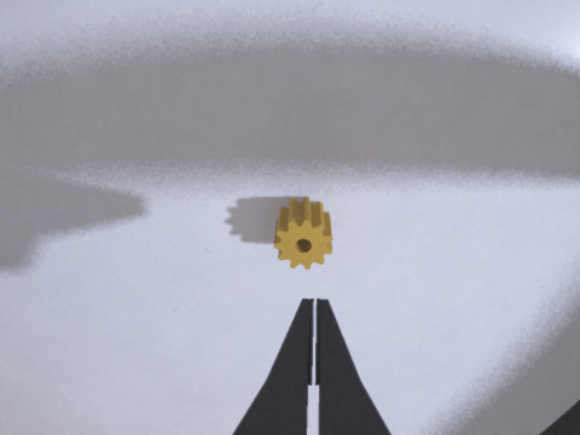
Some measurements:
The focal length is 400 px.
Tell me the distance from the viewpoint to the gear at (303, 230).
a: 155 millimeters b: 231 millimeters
a
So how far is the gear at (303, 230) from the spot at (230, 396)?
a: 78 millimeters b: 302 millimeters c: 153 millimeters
c
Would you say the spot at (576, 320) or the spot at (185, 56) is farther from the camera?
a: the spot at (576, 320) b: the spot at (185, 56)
a
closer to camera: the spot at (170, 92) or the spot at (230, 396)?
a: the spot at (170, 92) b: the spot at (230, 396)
a
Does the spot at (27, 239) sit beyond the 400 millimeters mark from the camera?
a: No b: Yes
a
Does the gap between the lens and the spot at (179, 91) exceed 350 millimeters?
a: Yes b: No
b
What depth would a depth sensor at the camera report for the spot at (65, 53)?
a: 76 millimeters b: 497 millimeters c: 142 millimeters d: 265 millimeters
c
